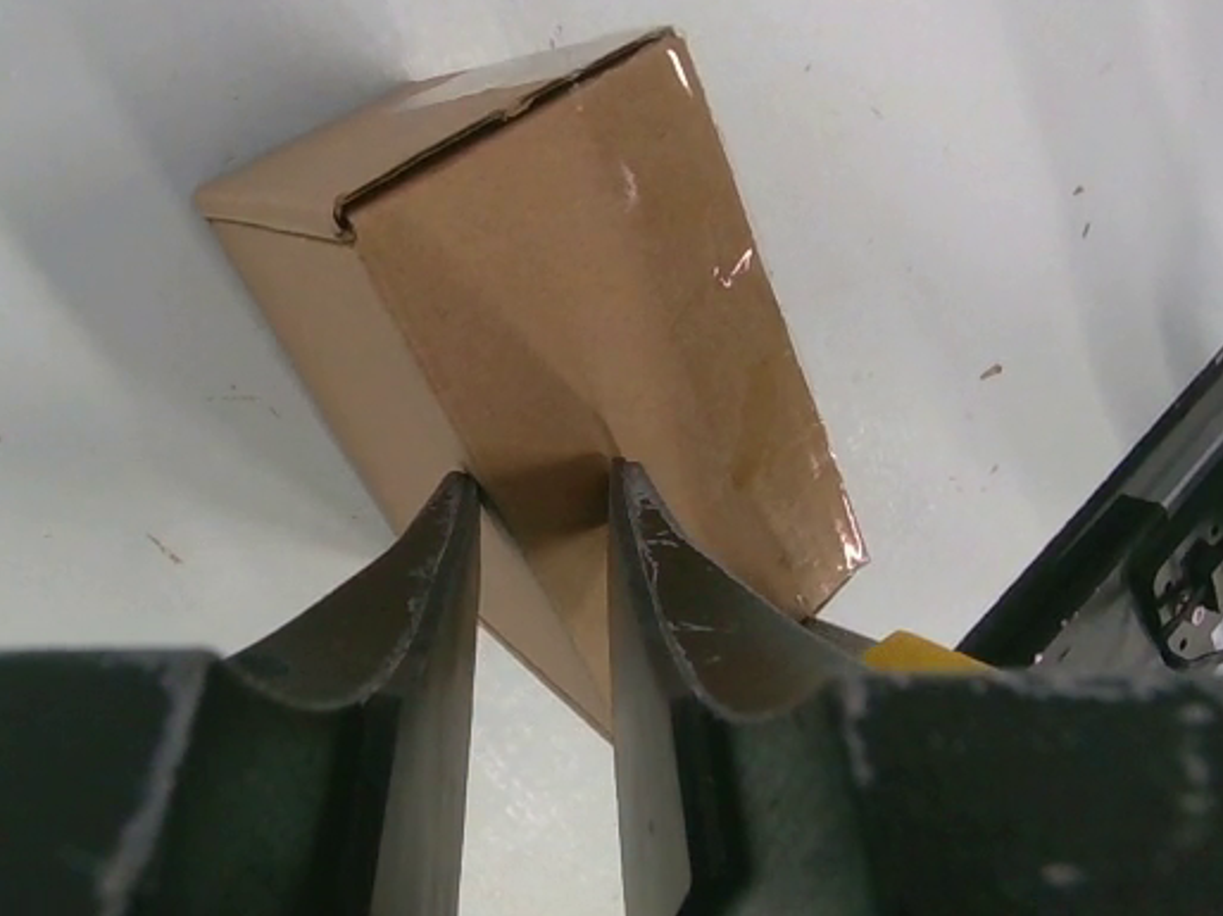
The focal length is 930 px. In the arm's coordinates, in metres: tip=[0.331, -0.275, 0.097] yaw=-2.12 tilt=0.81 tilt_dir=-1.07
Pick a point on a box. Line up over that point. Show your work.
Box: pixel (567, 253)
Where the gripper would land: (539, 465)
Gap right in the picture ≈ 0.000 m
Gap up in the picture ≈ 0.035 m
Picture right, in the arm's axes = (cos(yaw), sin(yaw)) = (cos(-2.12), sin(-2.12)) = (-0.522, -0.853)
Picture up, in the arm's axes = (-sin(yaw), cos(yaw)) = (0.853, -0.522)
Move = gap right × picture right + gap up × picture up = 0.000 × (-0.522, -0.853) + 0.035 × (0.853, -0.522) = (0.030, -0.018) m
Target = tip + move = (0.331, -0.275) + (0.030, -0.018) = (0.361, -0.293) m
Length of the move = √(0.030² + (-0.018)²) = 0.035 m
Lined up to begin with (within 0.02 m)? 0.035 ≥ 0.02, so no
